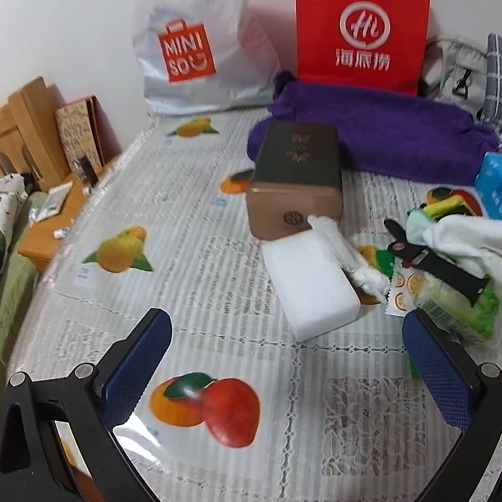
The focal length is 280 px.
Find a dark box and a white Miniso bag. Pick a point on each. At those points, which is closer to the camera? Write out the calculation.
Dark box: pixel (297, 172), depth ~ 23.0 cm
White Miniso bag: pixel (198, 32), depth ~ 30.0 cm
Compare the depths: 23.0 < 30.0
Answer: dark box
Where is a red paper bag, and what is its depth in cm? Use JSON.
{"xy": [360, 18], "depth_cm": 33.8}
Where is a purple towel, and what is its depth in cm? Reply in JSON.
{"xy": [383, 135], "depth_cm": 38.1}
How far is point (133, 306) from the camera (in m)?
0.212
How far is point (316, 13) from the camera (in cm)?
34.2
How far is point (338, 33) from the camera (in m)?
0.364
